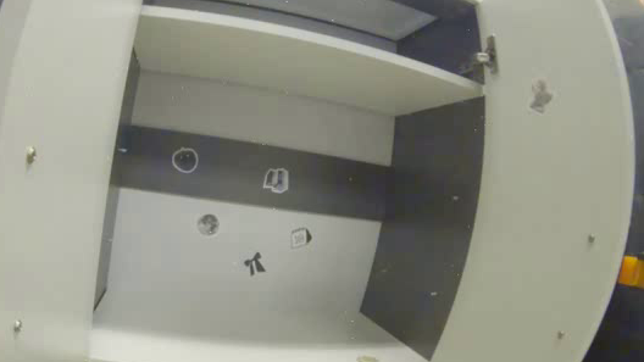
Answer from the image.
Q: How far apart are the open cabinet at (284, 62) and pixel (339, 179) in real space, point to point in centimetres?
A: Just about 28.0 centimeters.
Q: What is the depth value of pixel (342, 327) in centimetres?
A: Roughly 66.2 centimeters from the viewpoint.
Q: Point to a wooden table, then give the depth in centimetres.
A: I'd need a view that shows the wooden table, and this one doesn't.
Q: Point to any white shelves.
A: (257, 343)
